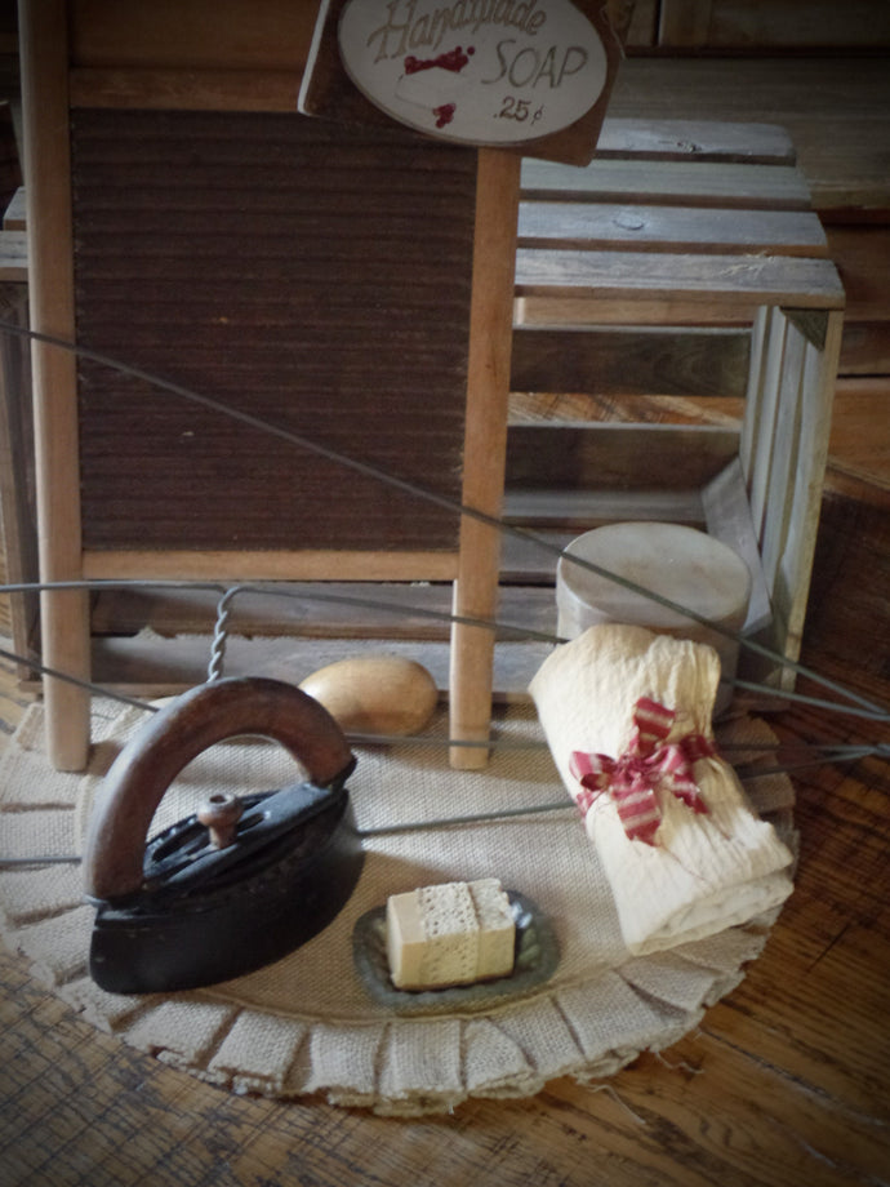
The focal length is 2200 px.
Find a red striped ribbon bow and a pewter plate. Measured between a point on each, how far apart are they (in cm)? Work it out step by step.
Red striped ribbon bow: pixel (644, 772), depth ≈ 101.5 cm
Pewter plate: pixel (458, 996), depth ≈ 98.9 cm
Difference across the image ≈ 13.1 cm
Depth difference = 101.5 − 98.9 = 2.6 cm
Distance = √(difference across the image² + depth difference²) = √(13.1² + 2.6²) = 13.4 cm
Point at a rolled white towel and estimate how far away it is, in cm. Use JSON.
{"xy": [682, 837], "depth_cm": 99.1}
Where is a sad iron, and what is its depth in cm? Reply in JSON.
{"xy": [219, 848], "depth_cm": 97.9}
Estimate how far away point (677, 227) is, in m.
1.142
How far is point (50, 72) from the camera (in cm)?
98.3
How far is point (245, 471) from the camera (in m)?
1.063
